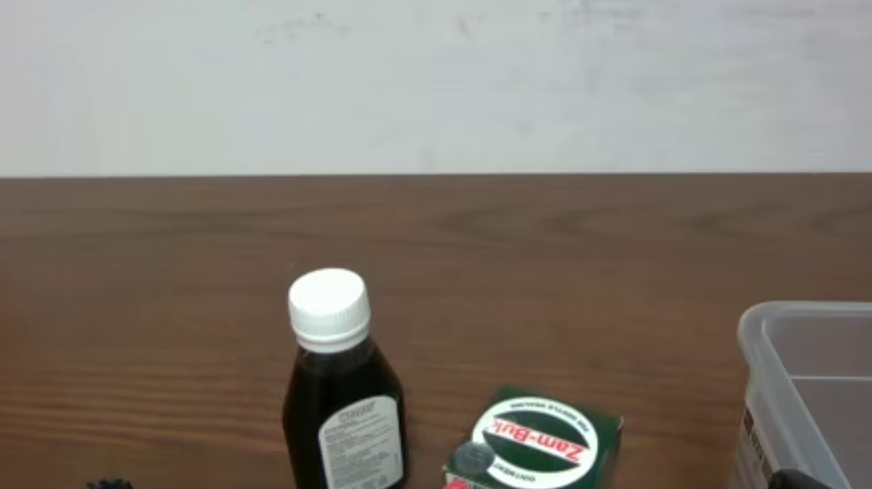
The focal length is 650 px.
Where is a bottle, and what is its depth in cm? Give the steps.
Position in the image: (341, 409)
Edges: (287, 395), (401, 388)
Size in the image = sqrt((401 - 287)^2 + (395 - 388)^2) = 114 px
True size ≈ 4.7 cm
Depth = focal length * true size / size in the image = 650 * 4.7 / 114 = 26.8 cm
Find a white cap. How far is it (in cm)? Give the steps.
Position in the image: (329, 305)
Edges: (329, 269), (329, 351)
Size in the image = 351 - 269 = 82 px
True size ≈ 3.3 cm
Depth = focal length * true size / size in the image = 650 * 3.3 / 82 = 26.2 cm
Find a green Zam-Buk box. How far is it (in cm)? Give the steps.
Position in the image: (534, 457)
Edges: (469, 433), (603, 487)
Size in the image = sqrt((603 - 469)^2 + (487 - 433)^2) = 144 px
True size ≈ 6.2 cm
Depth = focal length * true size / size in the image = 650 * 6.2 / 144 = 28.0 cm
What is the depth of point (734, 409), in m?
0.341
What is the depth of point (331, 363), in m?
0.250
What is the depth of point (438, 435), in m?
0.333
